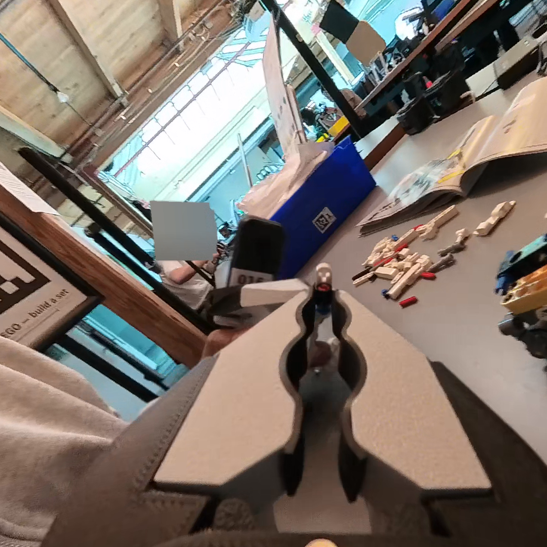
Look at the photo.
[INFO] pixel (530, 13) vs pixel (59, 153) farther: pixel (59, 153)
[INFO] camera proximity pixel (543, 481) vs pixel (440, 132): pixel (543, 481)
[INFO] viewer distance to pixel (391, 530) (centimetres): 5.0
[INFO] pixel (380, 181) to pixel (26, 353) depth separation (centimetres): 35.3
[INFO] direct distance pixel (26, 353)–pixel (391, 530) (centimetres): 36.7
